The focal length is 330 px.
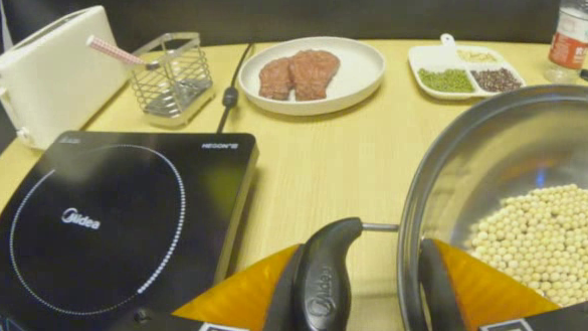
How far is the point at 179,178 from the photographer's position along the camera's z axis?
273 mm

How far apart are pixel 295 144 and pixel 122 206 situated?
0.686 feet

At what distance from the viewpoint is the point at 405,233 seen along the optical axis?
0.451ft

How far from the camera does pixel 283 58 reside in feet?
1.621

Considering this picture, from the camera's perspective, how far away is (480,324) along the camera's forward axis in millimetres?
76

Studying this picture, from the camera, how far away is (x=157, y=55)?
1.424ft

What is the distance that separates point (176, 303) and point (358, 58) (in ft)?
1.505

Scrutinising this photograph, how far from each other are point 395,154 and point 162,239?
0.250 m

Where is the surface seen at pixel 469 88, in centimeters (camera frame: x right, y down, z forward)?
(23.9, -11.5, 37.9)

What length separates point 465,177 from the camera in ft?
0.638

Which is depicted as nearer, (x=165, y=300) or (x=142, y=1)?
(x=165, y=300)

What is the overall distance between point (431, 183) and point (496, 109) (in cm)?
8.6

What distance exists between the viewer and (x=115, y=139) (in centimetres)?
33.3

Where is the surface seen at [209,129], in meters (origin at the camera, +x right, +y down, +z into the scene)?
(-0.114, -0.051, 0.419)

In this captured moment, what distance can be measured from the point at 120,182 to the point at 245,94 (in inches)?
8.77

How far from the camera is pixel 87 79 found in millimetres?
448

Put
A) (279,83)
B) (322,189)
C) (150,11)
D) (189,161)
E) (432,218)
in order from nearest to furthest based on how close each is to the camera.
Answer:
(432,218), (189,161), (322,189), (279,83), (150,11)

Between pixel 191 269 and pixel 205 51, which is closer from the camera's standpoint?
pixel 191 269

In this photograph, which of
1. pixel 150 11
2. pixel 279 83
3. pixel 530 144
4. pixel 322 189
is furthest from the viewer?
pixel 150 11

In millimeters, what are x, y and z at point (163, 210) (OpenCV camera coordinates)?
(-107, 45, 247)

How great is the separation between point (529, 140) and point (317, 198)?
0.200 meters

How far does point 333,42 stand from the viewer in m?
0.503

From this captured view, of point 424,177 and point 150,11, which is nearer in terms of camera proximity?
point 424,177
